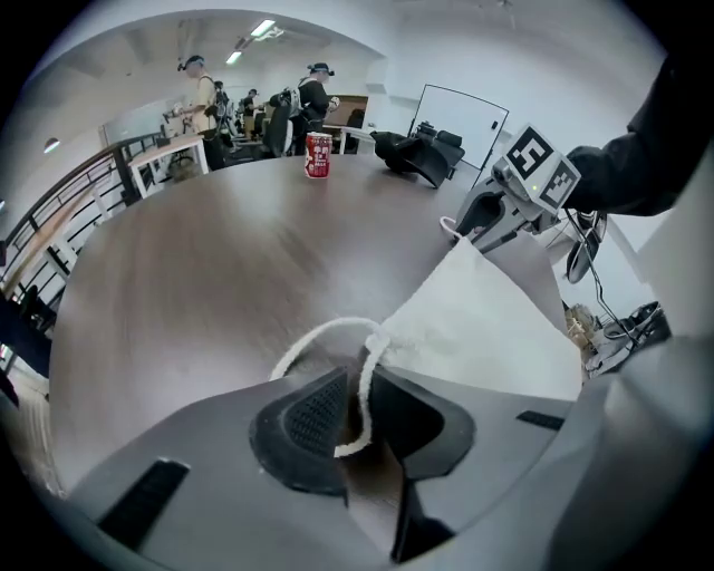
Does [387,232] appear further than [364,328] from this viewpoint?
Yes

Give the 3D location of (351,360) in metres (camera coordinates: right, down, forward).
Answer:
(-0.004, 0.054, 0.113)

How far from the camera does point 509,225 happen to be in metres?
0.170

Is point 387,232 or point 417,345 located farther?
point 387,232

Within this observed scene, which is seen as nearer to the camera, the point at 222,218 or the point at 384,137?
the point at 222,218

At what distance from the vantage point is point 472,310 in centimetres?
15.7

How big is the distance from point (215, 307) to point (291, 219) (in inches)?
5.55

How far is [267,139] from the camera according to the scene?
1.293 metres

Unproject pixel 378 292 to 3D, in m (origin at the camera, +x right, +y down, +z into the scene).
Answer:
(0.020, 0.008, 0.156)

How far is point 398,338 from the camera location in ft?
0.411

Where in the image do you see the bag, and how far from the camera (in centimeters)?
(470,325), 14.5 centimeters

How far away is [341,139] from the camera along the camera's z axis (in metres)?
2.315

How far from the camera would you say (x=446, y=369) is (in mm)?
118

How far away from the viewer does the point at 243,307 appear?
120 mm

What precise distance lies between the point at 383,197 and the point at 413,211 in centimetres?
6.4

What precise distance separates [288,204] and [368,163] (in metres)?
0.409

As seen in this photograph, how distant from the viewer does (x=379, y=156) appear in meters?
0.455

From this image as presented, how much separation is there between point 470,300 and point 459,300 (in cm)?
1.7
